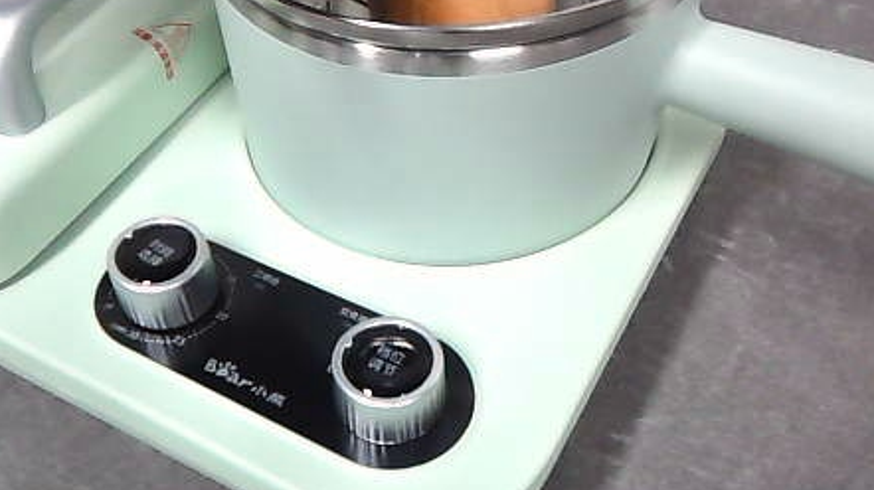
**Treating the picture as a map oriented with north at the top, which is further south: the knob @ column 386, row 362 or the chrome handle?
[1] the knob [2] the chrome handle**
[1] the knob

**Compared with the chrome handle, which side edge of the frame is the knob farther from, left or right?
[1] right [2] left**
[2] left

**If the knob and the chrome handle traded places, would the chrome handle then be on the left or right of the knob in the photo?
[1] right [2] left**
[1] right

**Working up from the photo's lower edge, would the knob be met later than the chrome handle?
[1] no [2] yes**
[1] no

